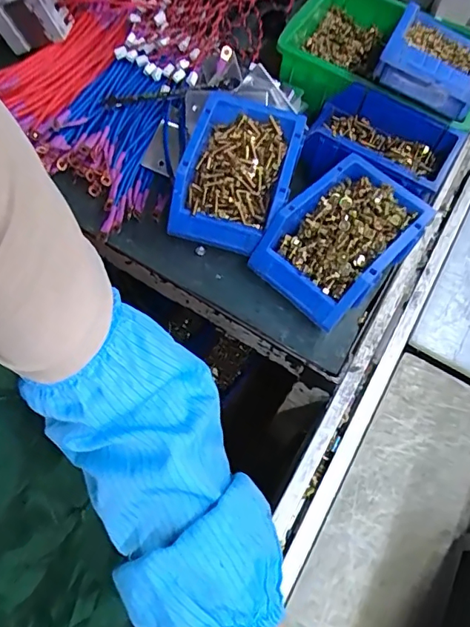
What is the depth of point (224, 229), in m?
0.487
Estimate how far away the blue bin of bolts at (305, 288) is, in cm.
49.6
